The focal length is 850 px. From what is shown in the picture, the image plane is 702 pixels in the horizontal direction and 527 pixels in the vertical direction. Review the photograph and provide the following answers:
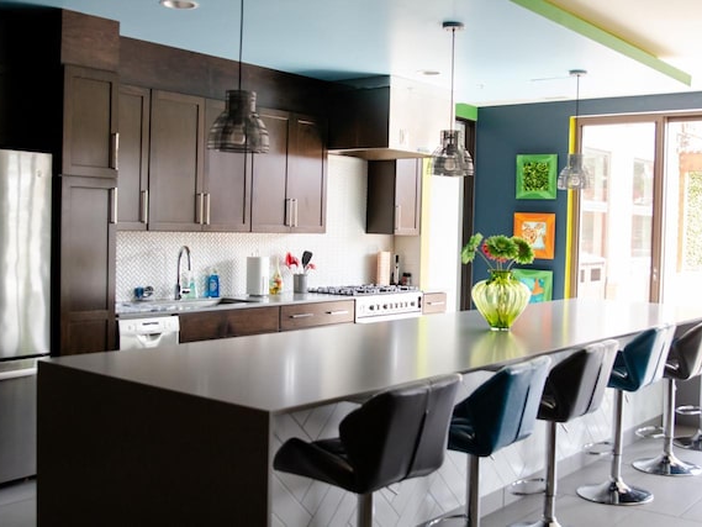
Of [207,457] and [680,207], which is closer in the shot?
[207,457]

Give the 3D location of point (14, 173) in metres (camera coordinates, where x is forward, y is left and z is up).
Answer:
(4.46, 1.76, 0.47)

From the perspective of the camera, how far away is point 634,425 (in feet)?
18.9

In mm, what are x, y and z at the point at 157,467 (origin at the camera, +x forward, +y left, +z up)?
(2779, 630, -662)

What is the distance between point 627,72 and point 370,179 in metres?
2.37

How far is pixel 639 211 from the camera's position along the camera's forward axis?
8.03 metres

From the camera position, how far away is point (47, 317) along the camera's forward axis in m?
4.63

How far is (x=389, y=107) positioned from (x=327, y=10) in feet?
6.43

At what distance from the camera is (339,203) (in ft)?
24.1

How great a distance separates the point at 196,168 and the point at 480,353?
294 cm

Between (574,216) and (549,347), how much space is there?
186 inches

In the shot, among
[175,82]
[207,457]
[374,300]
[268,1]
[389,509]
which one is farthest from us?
[374,300]

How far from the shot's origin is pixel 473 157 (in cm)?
881

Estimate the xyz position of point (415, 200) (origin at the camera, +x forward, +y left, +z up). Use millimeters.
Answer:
(7554, -569, 558)

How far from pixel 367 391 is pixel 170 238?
3.64 meters

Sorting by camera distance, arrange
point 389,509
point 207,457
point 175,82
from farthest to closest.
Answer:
point 175,82, point 389,509, point 207,457

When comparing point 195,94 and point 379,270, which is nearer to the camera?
point 195,94

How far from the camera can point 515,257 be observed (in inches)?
171

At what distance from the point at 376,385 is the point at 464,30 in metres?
2.89

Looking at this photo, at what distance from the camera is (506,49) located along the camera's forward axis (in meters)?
5.52

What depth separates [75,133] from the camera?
470cm

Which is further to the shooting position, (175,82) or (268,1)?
(175,82)

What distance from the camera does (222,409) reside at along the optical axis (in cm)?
253
